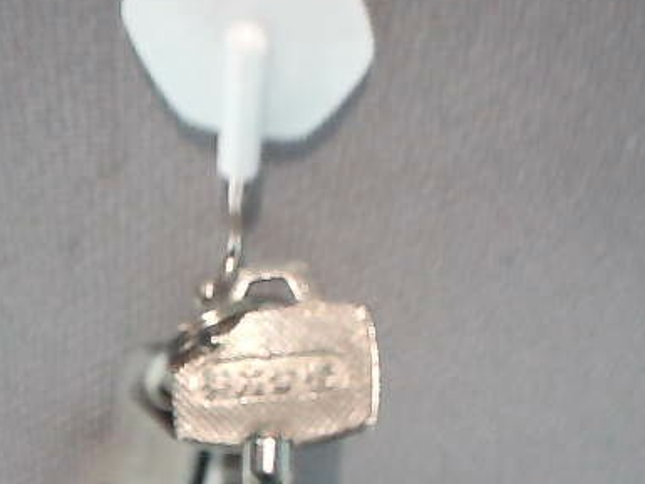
**Question:** What's the distance from my viewpoint to the surface at (488, 191), in centimetres?
**Answer:** roughly 11.7 cm

**Question:** Which one is more in the foreground, the surface at (433, 252) or the pale hexagonal hook at (245, 12)?
**Answer:** the pale hexagonal hook at (245, 12)

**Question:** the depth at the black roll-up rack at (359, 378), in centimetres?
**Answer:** black roll-up rack not visible

**Question:** I'm wondering how far the surface at (488, 39) is from the surface at (94, 245). Give it in centimetres.
**Answer:** roughly 7.2 cm

